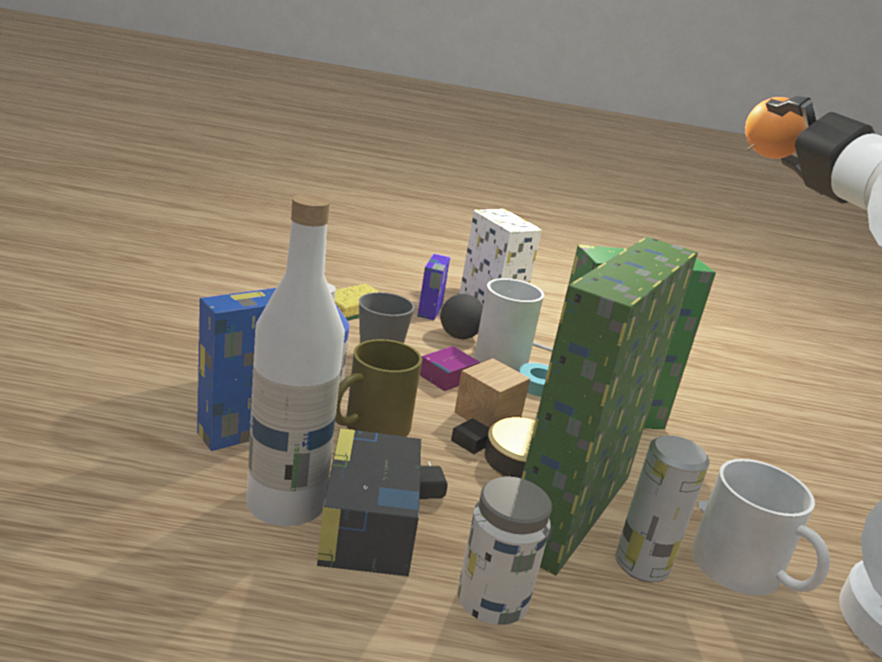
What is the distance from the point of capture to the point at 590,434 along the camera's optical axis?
0.64 meters

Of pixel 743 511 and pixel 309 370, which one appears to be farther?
pixel 743 511

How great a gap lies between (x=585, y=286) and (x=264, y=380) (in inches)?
11.04

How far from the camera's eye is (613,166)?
8.028 feet

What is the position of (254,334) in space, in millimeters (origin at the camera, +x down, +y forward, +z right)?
(3, 768, -186)

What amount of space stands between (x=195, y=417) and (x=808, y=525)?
0.68 m

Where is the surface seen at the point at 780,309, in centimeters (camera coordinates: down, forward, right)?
(-4.1, 146.5, 64.5)

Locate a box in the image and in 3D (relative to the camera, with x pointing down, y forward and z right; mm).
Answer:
(434,287), at (-65, 1155, -10)

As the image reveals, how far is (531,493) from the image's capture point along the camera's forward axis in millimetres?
628

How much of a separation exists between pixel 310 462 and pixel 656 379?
0.36m

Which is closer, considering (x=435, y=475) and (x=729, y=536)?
(x=729, y=536)

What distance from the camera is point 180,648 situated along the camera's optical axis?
576 millimetres

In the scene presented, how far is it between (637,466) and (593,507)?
0.541 feet

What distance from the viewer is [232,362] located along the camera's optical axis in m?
0.77

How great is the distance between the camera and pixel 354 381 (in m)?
0.82

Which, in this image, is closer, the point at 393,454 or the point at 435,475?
the point at 393,454

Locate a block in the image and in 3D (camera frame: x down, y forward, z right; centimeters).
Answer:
[470, 436], at (11.8, 86.5, 3.4)

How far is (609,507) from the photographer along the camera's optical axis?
2.678 ft

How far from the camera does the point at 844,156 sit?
827 millimetres
